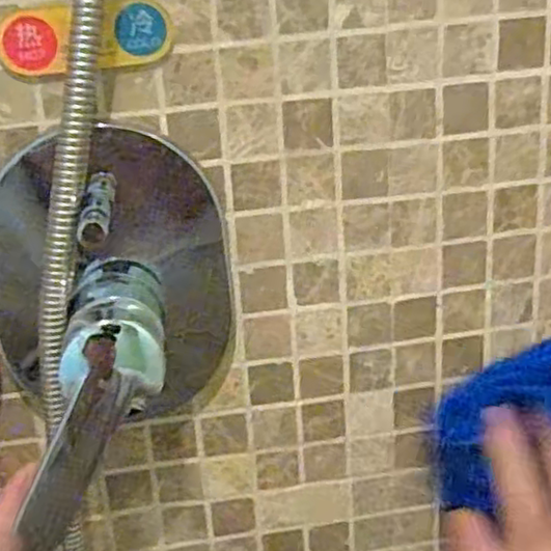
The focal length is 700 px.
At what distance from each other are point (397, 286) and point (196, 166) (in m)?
0.126

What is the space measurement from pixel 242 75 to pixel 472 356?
0.661 ft

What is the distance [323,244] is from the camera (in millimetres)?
359

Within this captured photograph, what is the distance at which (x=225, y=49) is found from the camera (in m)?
0.316

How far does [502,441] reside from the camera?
0.399 metres

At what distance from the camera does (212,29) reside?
31.3cm

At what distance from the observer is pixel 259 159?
0.338 metres

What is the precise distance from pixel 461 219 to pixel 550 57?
9.1 cm

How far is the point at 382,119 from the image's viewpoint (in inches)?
13.46

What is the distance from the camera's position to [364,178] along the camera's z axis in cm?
35.1

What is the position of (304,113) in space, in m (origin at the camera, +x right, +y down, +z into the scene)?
(0.014, -0.079, 0.334)

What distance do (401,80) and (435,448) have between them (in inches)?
8.31

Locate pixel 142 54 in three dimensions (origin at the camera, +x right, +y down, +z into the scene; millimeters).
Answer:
(-61, -102, 310)

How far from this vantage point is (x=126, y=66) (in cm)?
31.1

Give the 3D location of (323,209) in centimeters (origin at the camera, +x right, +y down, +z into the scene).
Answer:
(2.4, -3.5, 35.3)

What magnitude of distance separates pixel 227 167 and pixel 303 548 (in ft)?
0.770

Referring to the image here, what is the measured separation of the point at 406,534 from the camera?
1.432ft
